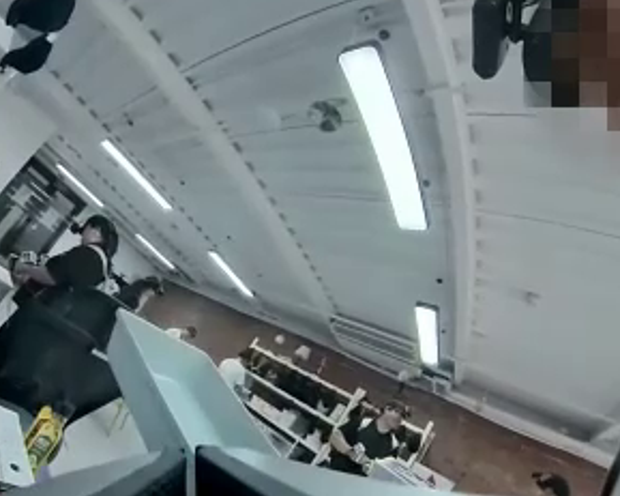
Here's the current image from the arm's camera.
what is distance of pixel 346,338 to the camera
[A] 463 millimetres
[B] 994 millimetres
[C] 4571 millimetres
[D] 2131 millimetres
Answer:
C
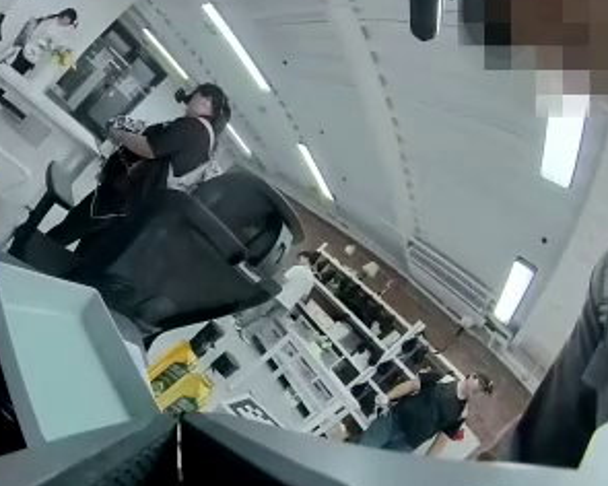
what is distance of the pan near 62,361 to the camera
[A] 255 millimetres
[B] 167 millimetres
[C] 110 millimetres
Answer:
A
